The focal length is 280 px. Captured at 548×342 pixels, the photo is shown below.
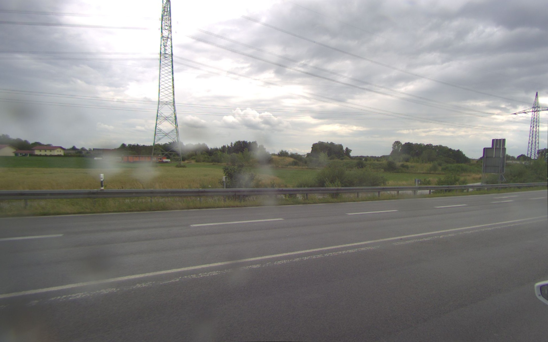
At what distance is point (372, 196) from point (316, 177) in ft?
77.9

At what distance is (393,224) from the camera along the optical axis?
333 inches

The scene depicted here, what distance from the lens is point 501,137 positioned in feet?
102

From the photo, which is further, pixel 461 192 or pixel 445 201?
pixel 461 192

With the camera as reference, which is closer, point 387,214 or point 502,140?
point 387,214

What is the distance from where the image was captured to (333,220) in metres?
8.94

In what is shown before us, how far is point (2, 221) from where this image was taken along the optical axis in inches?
300

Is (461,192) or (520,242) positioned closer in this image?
(520,242)

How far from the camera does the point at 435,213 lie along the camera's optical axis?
10720 mm

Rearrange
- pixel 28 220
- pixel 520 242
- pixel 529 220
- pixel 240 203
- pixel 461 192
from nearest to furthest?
pixel 520 242
pixel 28 220
pixel 529 220
pixel 240 203
pixel 461 192

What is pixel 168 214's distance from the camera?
9519mm

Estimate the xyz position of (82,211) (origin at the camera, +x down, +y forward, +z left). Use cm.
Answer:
(133, 998, 686)

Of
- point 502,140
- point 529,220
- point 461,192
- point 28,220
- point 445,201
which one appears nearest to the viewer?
point 28,220

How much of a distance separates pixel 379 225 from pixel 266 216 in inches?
139

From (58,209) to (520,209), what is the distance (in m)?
18.7

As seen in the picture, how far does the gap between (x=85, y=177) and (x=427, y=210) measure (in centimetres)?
3439

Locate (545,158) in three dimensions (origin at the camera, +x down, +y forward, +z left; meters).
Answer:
(-3.02, 62.28, -59.79)

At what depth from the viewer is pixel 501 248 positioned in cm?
576

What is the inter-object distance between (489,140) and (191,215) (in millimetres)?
35825

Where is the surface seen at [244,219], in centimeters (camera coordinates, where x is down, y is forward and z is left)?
(139, 877, 99)

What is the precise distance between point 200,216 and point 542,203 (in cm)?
1779

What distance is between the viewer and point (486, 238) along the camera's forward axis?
6.84m

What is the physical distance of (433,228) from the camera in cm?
776
